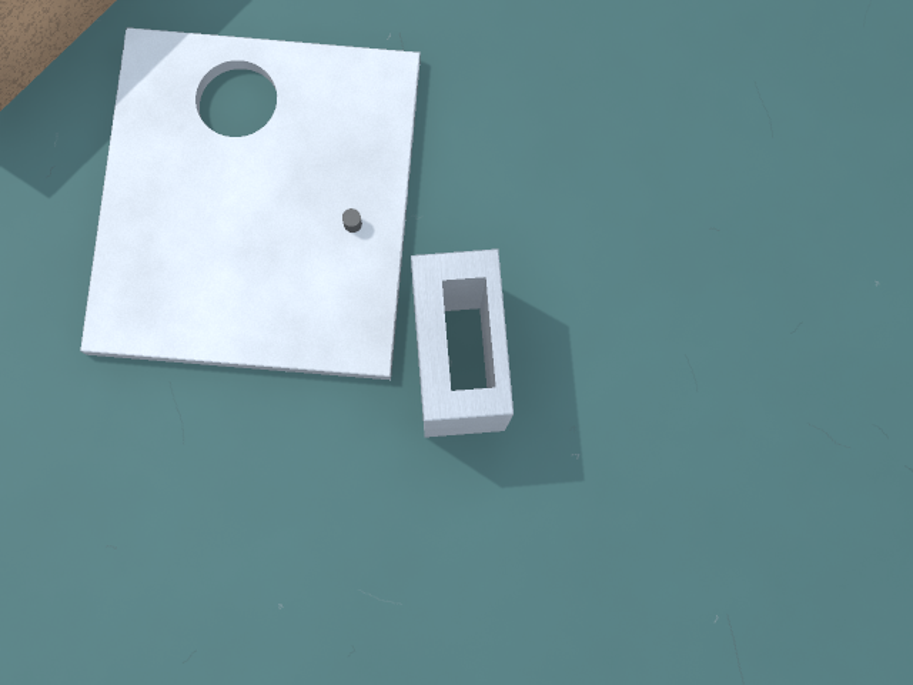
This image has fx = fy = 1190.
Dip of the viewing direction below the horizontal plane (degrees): 79
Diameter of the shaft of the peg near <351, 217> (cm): 0.8
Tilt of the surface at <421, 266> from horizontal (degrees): 0
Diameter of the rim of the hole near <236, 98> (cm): 3.6
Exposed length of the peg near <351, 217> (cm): 1.0
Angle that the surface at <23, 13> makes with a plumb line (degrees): 0
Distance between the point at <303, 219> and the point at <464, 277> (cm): 9.2
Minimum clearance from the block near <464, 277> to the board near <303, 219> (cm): 0.6
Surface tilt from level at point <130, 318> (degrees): 0
